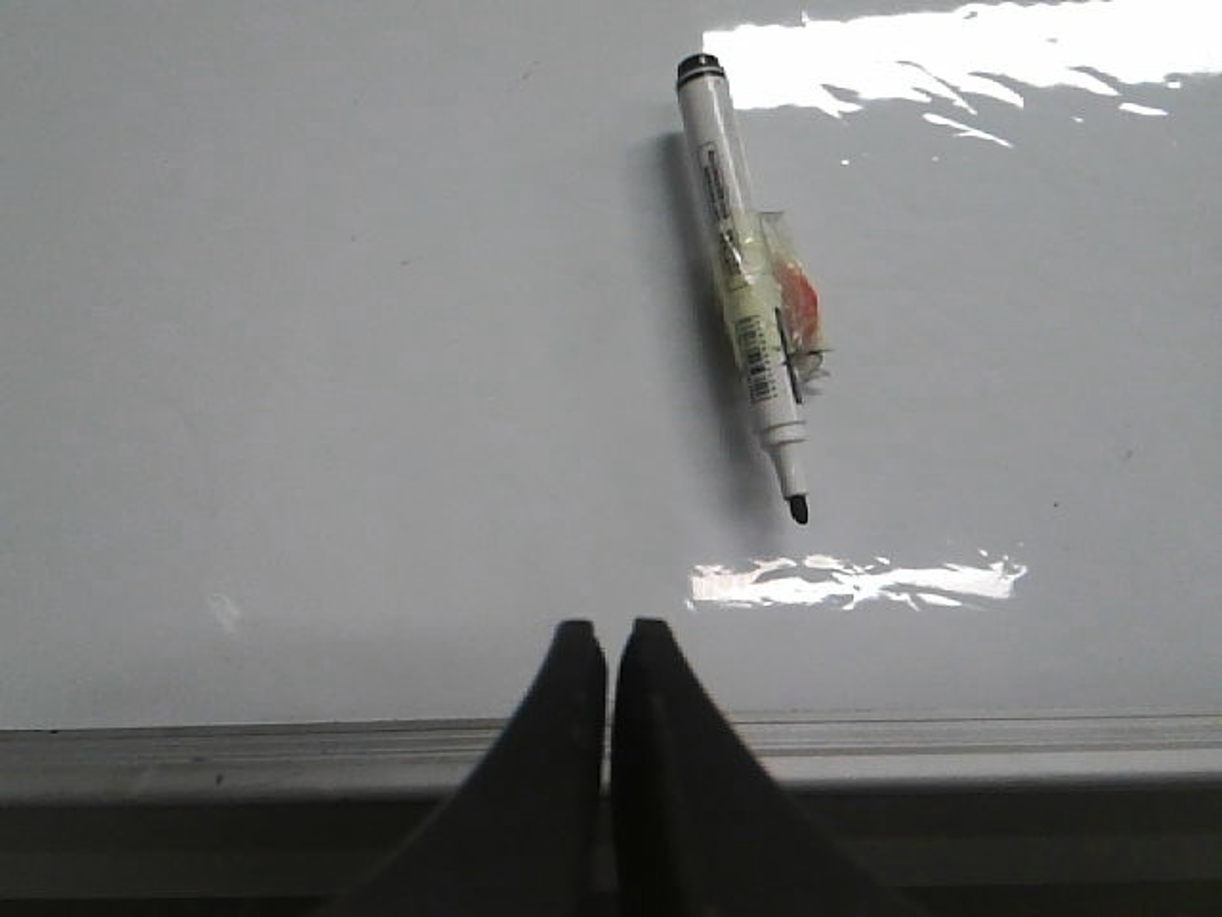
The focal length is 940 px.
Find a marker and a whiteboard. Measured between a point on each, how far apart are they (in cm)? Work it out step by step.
Marker: pixel (745, 287), depth ≈ 26.8 cm
Whiteboard: pixel (346, 344), depth ≈ 28.8 cm
Difference across the image ≈ 12.0 cm
Depth difference = 28.8 - 26.8 = 2.0 cm
Total distance = sqrt(difference across the image^2 + depth difference^2) = sqrt(12.0^2 + 2.0^2) = 12.2 cm
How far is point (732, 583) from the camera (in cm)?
27.0
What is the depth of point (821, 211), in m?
0.298
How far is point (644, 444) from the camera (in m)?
0.281
